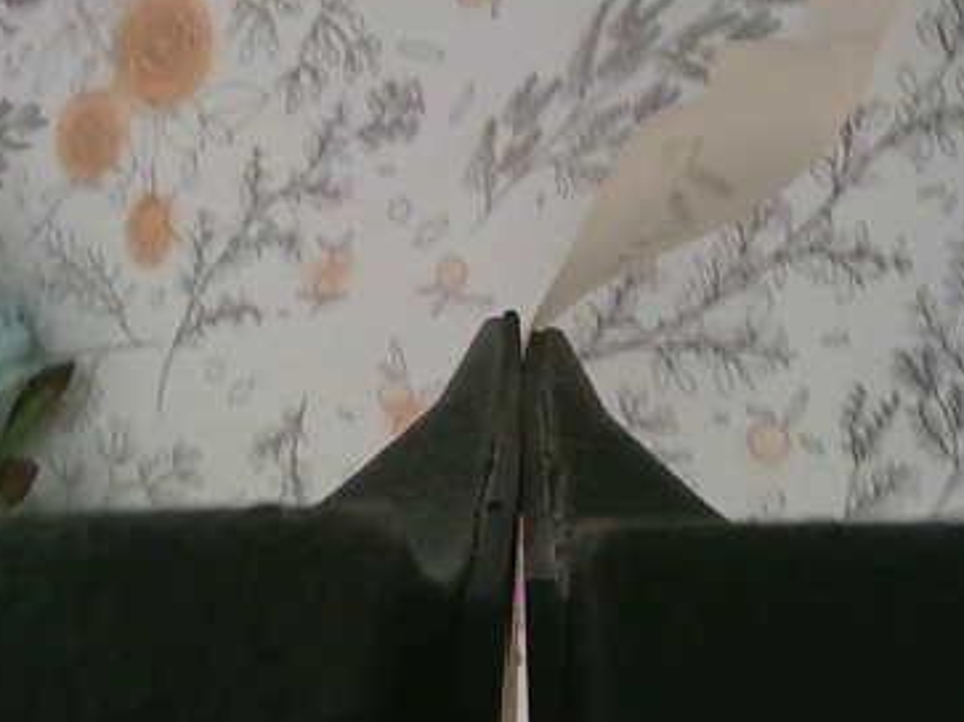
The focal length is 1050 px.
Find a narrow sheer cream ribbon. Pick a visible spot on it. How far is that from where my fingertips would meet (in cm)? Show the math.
Where the fingertips would meet: at (526, 350), depth ≈ 14.9 cm
Narrow sheer cream ribbon: at (731, 147), depth ≈ 23.4 cm
Ahead = object depth - fingertip depth = 23.4 - 14.9 = 8.5 cm
Right of the fingertips ≈ 4.5 cm
Down from the fingertips ≈ -3.5 cm
Distance = √(ahead² + right² + down²) = √(8.5² + 4.5² + (-3.5)²) = 10.2 cm
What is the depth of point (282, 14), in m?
0.294
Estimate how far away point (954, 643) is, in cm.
3.2
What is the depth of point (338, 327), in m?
0.286
